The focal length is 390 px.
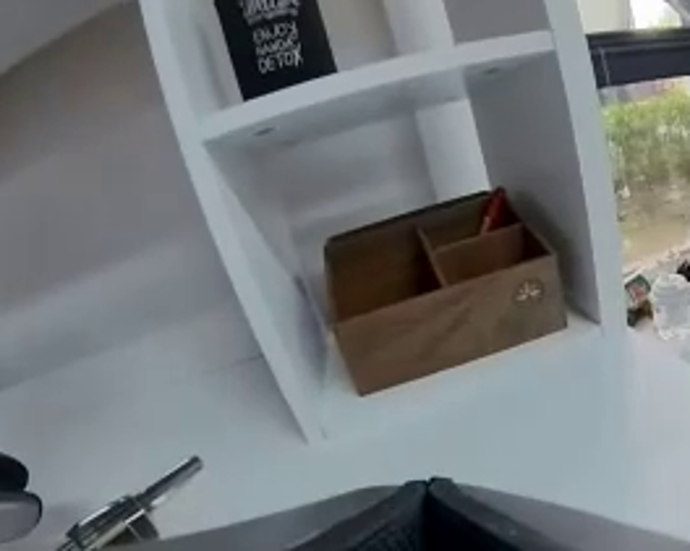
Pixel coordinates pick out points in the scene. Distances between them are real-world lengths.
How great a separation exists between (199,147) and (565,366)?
1.004 ft

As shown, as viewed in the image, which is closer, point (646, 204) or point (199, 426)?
point (199, 426)

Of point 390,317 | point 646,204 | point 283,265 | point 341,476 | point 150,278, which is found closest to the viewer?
point 341,476

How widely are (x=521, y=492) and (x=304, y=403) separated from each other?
17.1 centimetres

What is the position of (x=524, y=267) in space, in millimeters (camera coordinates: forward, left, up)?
(286, -139, 7)

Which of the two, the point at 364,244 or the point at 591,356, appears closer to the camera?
the point at 591,356

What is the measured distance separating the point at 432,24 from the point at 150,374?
0.63 m

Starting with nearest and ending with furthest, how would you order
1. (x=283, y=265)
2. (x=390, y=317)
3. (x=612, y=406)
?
(x=612, y=406)
(x=390, y=317)
(x=283, y=265)

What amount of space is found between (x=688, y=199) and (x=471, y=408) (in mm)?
1243

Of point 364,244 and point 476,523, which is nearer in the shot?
point 476,523

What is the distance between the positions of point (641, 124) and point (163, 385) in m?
1.30

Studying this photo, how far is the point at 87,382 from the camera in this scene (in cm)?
55.6

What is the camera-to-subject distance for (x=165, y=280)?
2.003ft

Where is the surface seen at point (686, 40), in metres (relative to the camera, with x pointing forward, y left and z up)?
(0.733, -0.893, 0.671)

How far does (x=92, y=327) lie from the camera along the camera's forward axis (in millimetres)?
630

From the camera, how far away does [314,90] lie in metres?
0.24

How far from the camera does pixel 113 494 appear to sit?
326 millimetres

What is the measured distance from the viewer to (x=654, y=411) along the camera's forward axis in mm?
191

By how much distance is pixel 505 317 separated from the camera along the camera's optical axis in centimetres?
29.9

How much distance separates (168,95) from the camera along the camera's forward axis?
24.4 cm

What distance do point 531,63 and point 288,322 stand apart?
285 millimetres

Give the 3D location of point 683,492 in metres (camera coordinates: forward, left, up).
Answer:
(0.136, -0.165, -0.112)

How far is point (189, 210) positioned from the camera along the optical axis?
0.58 m
